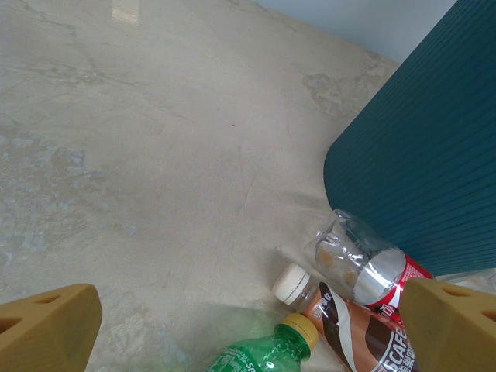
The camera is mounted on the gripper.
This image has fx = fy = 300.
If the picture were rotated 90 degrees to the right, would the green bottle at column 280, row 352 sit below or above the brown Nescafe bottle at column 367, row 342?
above
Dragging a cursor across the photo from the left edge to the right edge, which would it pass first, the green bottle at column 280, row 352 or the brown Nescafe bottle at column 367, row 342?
the green bottle
